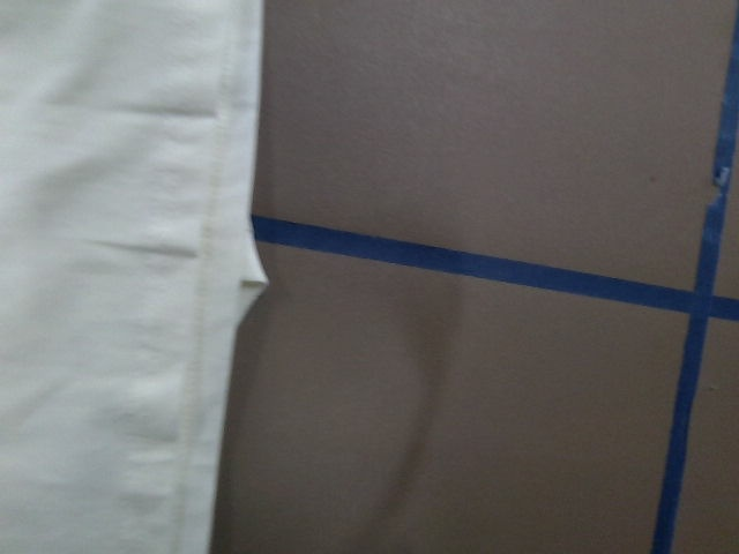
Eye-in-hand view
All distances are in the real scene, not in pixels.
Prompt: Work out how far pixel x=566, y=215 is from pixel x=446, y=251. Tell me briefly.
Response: I'd say 0.056 meters.

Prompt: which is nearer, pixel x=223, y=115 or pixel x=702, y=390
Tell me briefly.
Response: Pixel x=223, y=115 is closest.

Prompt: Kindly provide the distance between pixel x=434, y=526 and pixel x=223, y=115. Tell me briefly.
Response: Around 0.190 meters.

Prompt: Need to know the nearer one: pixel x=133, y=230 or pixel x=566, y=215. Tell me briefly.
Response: Pixel x=133, y=230 is closest.

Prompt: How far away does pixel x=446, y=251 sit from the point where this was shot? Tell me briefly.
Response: 0.226 meters, roughly.

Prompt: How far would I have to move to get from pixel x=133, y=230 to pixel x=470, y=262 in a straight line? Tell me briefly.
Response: Close to 0.136 meters.

